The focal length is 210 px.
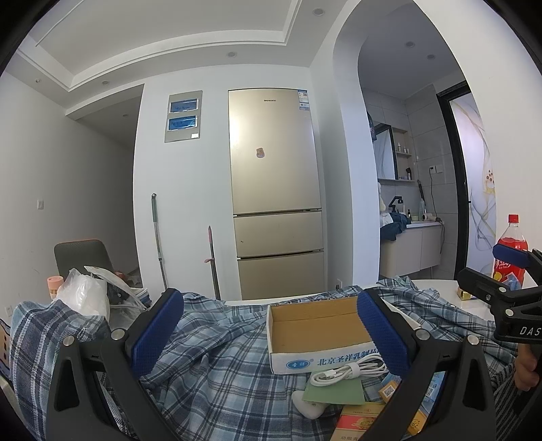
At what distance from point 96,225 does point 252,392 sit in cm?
320.4

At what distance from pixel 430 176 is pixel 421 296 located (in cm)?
206.9

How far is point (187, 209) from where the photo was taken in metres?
1.62

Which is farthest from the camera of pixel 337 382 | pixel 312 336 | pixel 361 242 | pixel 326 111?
pixel 326 111

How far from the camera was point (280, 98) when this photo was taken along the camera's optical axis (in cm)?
115.8

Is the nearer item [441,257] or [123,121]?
[441,257]

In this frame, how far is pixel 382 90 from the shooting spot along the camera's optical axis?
1.74 metres

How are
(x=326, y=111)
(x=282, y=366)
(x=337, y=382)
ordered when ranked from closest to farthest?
(x=337, y=382)
(x=282, y=366)
(x=326, y=111)

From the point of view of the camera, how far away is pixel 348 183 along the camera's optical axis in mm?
1371

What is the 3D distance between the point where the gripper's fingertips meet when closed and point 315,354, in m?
0.18

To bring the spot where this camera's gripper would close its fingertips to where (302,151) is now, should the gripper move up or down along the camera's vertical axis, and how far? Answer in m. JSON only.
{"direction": "up", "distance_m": 0.511}

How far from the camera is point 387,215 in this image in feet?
4.61

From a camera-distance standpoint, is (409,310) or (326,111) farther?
(326,111)

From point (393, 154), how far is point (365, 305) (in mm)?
2301

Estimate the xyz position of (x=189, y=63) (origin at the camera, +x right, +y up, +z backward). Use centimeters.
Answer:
(-79.5, 161.1, -143.6)

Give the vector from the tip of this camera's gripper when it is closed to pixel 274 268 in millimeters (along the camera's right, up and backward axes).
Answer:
(23, -201, -1090)

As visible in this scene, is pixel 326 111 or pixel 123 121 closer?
pixel 326 111

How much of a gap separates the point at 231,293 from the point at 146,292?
1258 millimetres

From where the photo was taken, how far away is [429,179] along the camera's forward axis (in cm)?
173.4

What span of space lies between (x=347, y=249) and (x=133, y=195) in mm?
1841

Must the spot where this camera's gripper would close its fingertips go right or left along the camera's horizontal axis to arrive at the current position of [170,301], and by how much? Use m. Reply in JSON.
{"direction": "left", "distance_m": 0.049}

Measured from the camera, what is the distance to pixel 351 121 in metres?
1.31

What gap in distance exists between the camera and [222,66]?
156.2cm

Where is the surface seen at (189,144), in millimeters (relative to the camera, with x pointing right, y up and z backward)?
(-699, 721, -1586)

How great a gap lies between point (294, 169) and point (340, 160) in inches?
18.88

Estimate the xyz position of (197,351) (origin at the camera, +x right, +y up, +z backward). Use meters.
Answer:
(-0.116, -0.193, -0.273)

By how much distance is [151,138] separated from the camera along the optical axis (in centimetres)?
153.1
